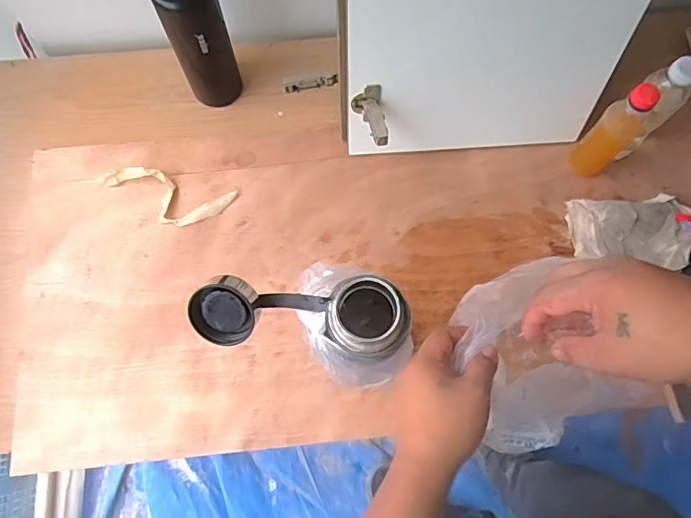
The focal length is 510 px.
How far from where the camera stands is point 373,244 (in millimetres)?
728

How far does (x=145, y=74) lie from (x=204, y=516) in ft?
3.15

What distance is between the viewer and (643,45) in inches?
38.85

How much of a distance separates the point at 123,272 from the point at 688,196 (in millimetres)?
814

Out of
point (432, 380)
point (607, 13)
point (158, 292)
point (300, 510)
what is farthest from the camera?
point (300, 510)

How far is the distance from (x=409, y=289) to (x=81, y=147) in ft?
1.73

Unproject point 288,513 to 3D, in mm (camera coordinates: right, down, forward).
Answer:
(-131, 586, 1182)

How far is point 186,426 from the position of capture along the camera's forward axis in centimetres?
65.9

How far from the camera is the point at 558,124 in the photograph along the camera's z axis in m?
0.72

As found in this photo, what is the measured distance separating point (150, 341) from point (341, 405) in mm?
270

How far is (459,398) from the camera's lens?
15.41 inches

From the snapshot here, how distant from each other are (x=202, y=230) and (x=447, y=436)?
0.48m

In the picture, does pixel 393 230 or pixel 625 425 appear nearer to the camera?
pixel 393 230

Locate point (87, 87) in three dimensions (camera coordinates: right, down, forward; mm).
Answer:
(-410, -272, 815)

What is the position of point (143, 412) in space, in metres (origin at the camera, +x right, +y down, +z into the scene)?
(-0.261, 0.198, 0.662)

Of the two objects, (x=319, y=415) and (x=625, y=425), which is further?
(x=625, y=425)

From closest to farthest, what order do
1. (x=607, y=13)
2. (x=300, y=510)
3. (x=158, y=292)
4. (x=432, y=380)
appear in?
(x=432, y=380), (x=607, y=13), (x=158, y=292), (x=300, y=510)

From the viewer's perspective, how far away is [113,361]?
681 mm

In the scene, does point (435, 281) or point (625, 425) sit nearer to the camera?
point (435, 281)

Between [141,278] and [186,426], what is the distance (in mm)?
210

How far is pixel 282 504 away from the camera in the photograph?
118.8 cm

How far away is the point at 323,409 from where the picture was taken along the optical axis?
66.7 centimetres

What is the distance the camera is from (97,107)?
803mm
